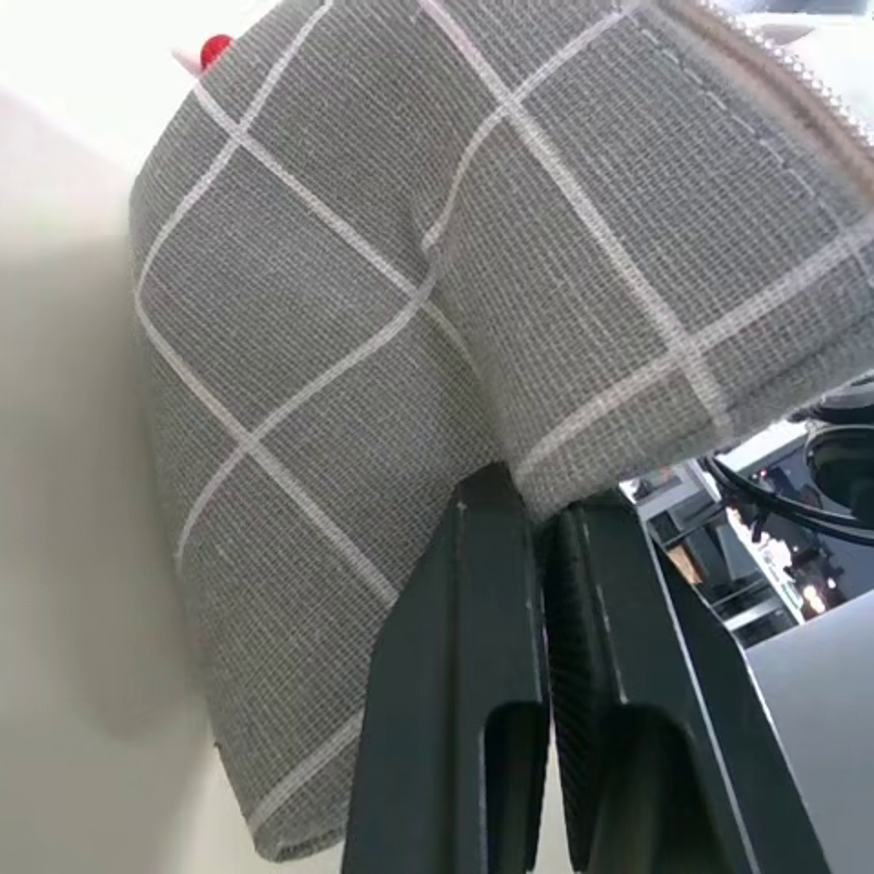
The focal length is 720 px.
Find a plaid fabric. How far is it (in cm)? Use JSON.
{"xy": [450, 235], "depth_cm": 10.3}
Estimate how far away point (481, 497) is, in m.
0.077
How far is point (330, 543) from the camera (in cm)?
10.1
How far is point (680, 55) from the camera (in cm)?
8.7
